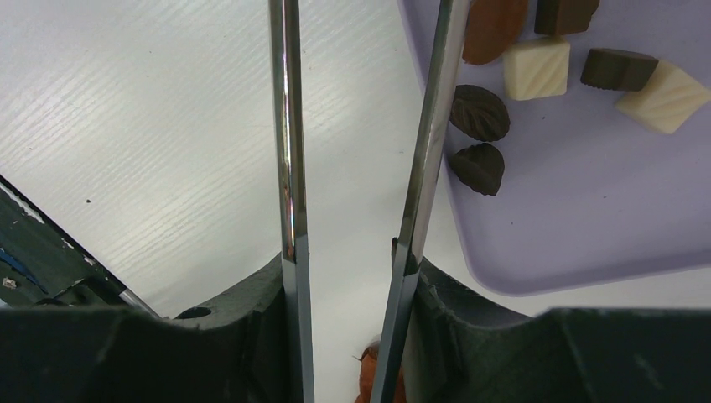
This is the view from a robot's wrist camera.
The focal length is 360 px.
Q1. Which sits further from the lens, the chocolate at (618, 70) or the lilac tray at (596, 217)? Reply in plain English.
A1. Comparing the lilac tray at (596, 217) with the chocolate at (618, 70), the object at greater depth is the lilac tray.

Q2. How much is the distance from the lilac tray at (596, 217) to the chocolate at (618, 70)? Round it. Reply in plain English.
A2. The segment joining the lilac tray at (596, 217) and the chocolate at (618, 70) has a length of 9 cm.

